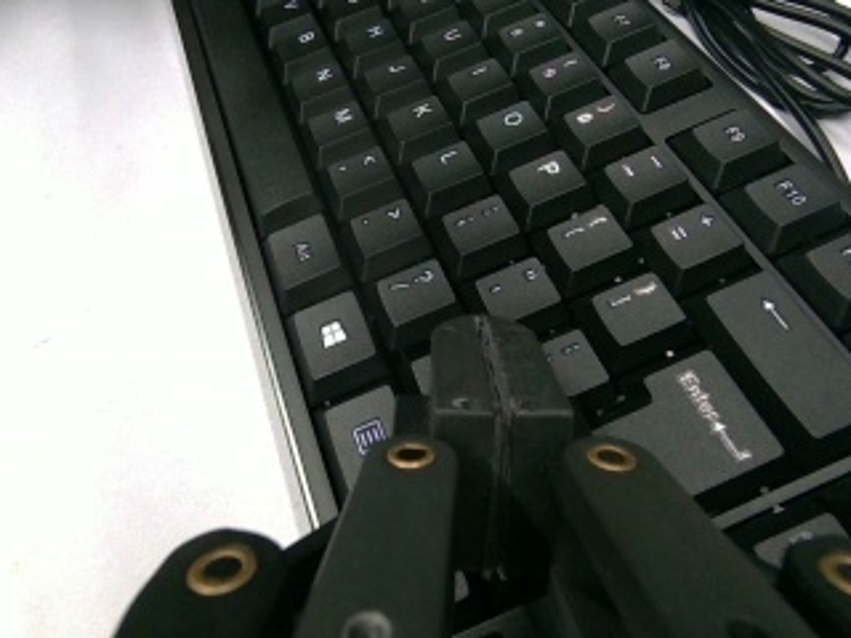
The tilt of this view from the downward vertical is 30 deg.
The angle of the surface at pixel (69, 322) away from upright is 90 deg.
